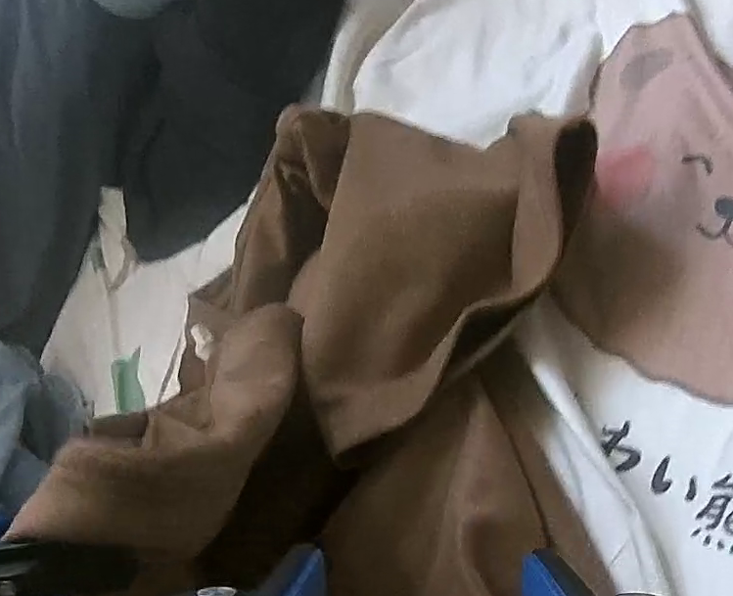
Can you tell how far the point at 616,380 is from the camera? It's 28.0 cm away.
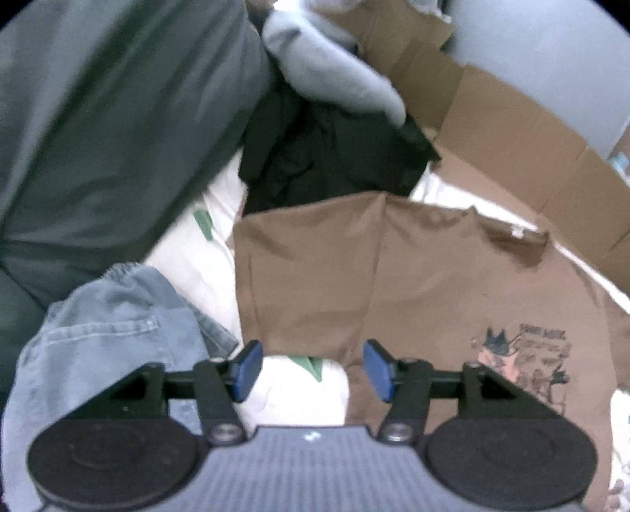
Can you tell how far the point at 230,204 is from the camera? It's 38.2 cm away.
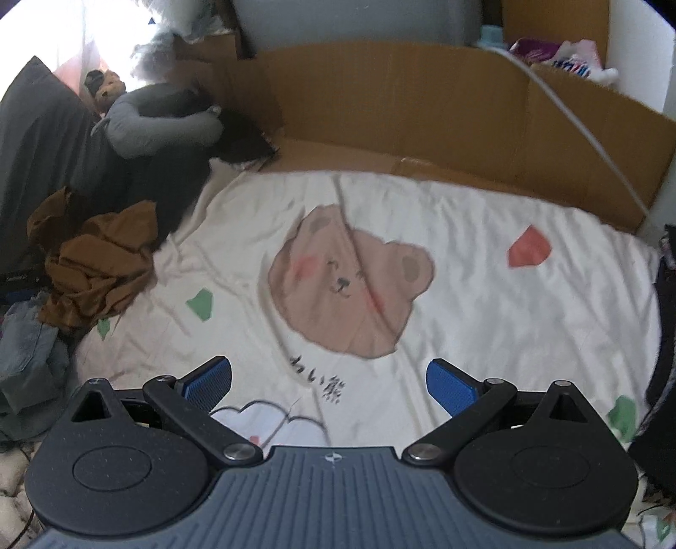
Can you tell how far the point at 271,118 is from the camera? It's 65.1 cm away.
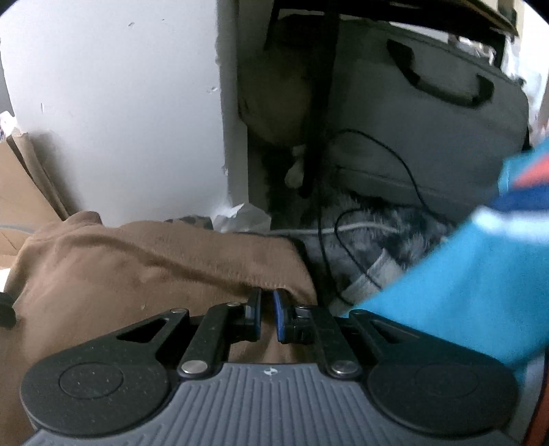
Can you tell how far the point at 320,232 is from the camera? It's 34.7 cm away.
